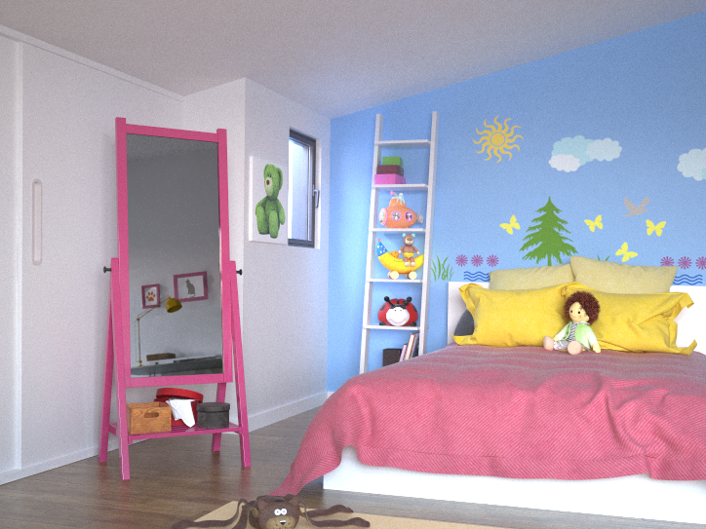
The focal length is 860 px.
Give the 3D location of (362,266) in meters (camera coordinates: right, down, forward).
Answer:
(0.06, 0.01, 5.56)

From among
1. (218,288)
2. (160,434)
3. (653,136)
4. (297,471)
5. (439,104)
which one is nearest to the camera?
(297,471)

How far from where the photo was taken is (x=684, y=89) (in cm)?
492

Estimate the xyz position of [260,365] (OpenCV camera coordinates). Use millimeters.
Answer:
(-499, 552, 4699)

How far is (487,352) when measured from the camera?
4320 mm

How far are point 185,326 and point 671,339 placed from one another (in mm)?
2435

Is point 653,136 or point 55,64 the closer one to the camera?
point 55,64

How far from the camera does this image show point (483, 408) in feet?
10.3

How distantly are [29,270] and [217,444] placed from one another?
1.17 meters

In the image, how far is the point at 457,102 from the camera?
17.6 ft

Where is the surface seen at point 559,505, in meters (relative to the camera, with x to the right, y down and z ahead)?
(0.74, 0.86, 3.03)

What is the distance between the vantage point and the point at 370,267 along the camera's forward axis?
5296 millimetres

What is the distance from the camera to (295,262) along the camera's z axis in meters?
5.14

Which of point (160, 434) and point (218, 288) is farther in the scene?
point (218, 288)

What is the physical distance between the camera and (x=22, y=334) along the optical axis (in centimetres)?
350

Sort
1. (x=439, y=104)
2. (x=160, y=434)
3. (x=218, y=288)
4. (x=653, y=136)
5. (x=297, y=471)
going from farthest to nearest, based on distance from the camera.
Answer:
(x=439, y=104) > (x=653, y=136) > (x=218, y=288) > (x=160, y=434) > (x=297, y=471)

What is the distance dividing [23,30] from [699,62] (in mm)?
3563

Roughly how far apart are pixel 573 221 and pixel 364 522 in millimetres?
2918

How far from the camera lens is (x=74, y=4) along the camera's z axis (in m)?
3.33

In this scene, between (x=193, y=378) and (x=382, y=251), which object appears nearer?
(x=193, y=378)

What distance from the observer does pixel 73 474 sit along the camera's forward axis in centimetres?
354

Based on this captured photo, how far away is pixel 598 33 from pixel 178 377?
305cm

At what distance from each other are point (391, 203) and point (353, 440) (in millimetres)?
2385
